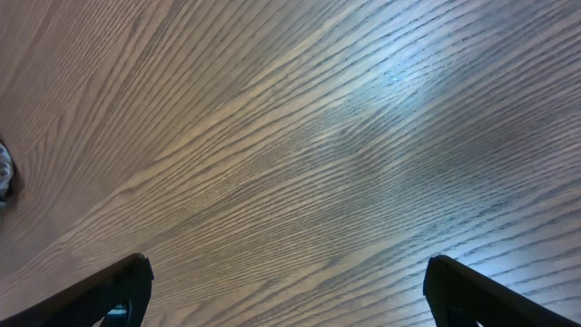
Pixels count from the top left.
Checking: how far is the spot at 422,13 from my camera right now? Approximately 187 millimeters.
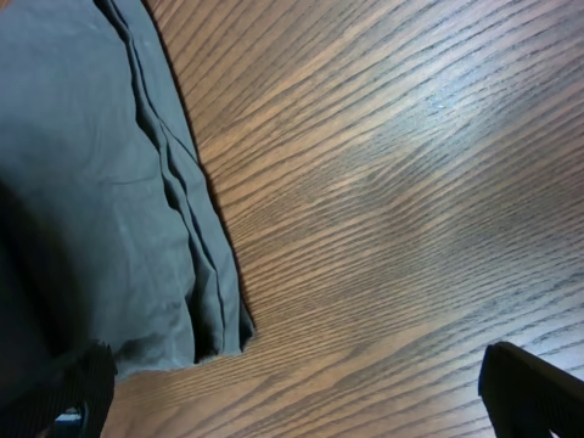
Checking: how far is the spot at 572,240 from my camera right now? Approximately 189 millimeters.
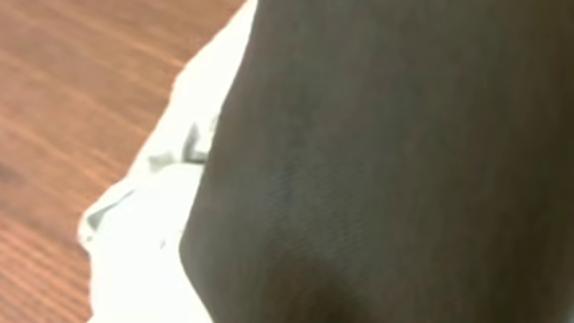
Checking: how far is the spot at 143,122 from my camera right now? Approximately 296 millimeters.
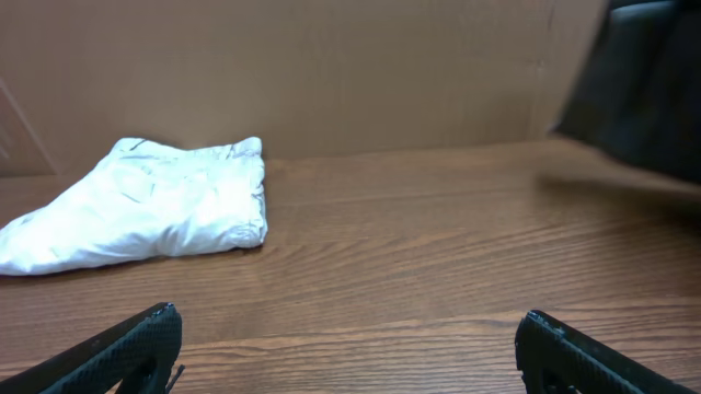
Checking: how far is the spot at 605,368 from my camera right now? Approximately 64 millimeters.
